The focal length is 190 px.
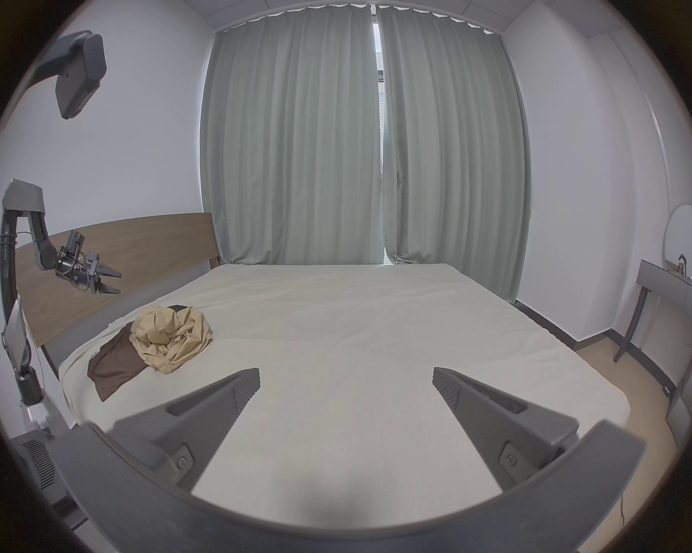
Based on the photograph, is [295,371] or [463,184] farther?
[463,184]

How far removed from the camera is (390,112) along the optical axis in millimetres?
1068

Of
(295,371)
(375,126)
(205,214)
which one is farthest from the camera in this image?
(205,214)

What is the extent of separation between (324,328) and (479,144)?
171.9 cm

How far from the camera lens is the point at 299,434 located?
280 mm

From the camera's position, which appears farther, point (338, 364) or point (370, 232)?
point (370, 232)

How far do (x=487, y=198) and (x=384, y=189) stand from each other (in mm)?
859

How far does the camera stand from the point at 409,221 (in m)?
1.325

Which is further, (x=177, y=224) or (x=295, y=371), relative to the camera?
(x=177, y=224)

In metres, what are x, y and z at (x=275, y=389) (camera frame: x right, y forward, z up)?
(-0.164, 0.382, -0.262)

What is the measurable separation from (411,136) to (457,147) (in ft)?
1.237

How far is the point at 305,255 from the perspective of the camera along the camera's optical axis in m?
1.501

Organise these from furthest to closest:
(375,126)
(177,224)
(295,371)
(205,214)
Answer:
(205,214) → (375,126) → (177,224) → (295,371)

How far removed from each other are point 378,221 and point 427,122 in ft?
2.814

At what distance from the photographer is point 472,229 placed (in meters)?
1.316

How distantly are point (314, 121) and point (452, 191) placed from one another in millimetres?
1169

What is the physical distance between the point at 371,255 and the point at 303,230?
1.880ft

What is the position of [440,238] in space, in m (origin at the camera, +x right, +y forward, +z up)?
(0.773, 1.410, 0.314)

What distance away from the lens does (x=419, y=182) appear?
121.8cm

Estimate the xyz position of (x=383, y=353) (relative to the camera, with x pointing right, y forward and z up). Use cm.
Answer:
(10.7, 49.8, -21.2)

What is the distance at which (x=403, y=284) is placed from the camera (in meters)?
1.011

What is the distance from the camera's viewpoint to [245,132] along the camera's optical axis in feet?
3.752

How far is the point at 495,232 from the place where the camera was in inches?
50.27
